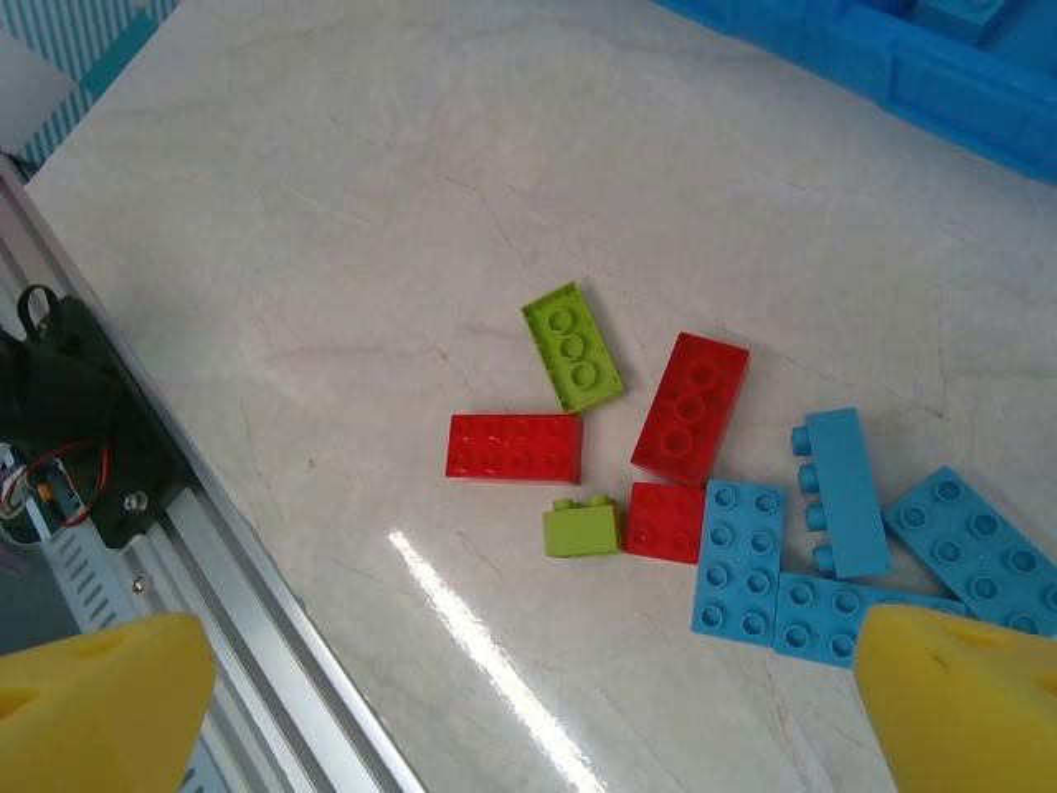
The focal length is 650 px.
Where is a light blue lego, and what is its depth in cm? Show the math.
Location: (846, 511)
Edges: (823, 413), (855, 575)
Apparent span = sqrt((855 - 823)^2 + (575 - 413)^2) = 165 px
True span ≈ 6.2 cm
Distance from the camera = focal length * true span / apparent span = 650 * 6.2 / 165 = 24.4 cm
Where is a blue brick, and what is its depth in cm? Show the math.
Location: (952, 529)
Edges: (953, 590), (1014, 527)
Apparent span = sqrt((1014 - 953)^2 + (590 - 527)^2) = 88 px
True span ≈ 3.2 cm
Distance from the camera = focal length * true span / apparent span = 650 * 3.2 / 88 = 23.6 cm
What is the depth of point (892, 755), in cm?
8.6
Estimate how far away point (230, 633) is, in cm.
36.1
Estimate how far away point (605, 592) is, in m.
0.297
